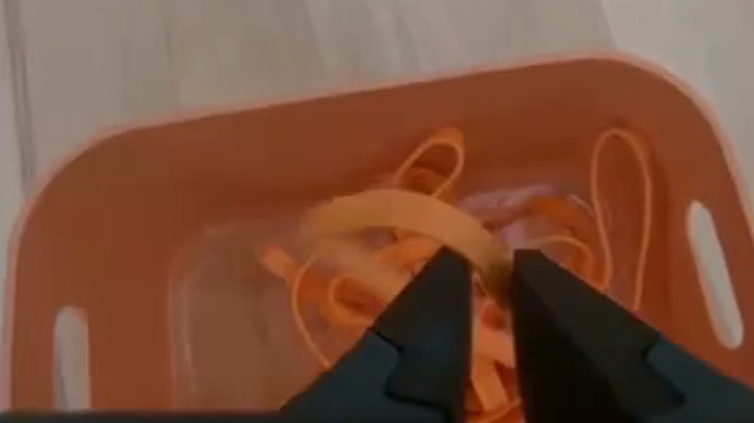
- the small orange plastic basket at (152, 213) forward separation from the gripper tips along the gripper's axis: 59 mm
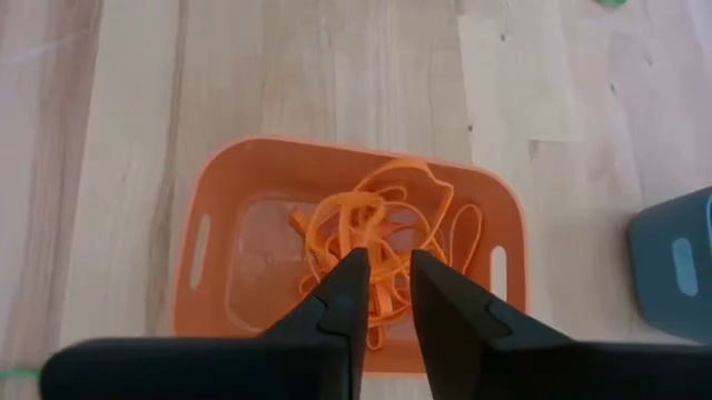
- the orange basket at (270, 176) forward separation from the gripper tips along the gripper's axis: 87 mm
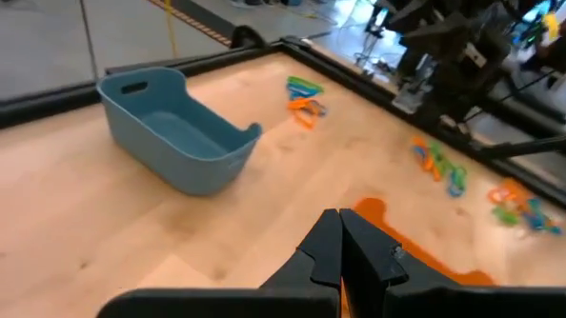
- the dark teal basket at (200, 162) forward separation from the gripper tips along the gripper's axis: 160 mm
